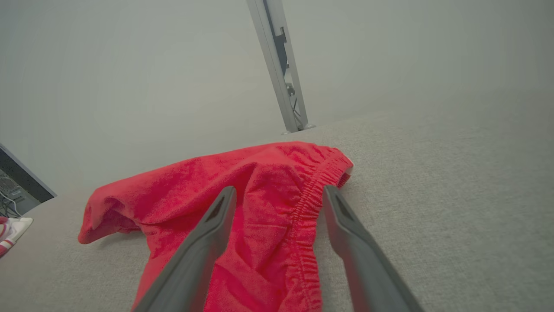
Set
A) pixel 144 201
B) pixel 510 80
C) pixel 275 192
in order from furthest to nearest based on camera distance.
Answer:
pixel 510 80
pixel 144 201
pixel 275 192

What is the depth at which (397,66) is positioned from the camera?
1.723 ft

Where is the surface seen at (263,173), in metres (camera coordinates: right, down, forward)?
(-0.008, 0.012, 0.133)

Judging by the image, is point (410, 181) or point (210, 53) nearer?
point (410, 181)

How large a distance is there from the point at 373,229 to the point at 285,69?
485 mm

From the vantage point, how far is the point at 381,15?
46.9 centimetres

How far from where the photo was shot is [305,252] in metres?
0.125

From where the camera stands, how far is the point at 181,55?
52.9 cm

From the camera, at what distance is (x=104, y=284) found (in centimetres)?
18.3

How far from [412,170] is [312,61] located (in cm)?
42.5

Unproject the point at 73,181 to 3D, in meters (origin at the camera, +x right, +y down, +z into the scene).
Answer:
(-0.735, 0.098, 0.752)

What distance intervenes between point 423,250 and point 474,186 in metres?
0.073

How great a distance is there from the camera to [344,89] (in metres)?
0.567

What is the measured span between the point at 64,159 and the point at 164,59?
0.535 metres

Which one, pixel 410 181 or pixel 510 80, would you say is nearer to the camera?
pixel 410 181

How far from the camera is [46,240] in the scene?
28.5 centimetres

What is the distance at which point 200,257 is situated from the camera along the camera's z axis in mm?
69

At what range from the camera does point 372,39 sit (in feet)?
1.628

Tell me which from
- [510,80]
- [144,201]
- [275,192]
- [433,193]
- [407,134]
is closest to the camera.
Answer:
[275,192]

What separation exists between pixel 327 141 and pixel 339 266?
176mm

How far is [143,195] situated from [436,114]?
33.9 centimetres

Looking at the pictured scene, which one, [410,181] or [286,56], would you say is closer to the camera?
[410,181]

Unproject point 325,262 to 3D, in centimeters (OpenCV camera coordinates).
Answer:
(3.3, 7.1, 14.1)
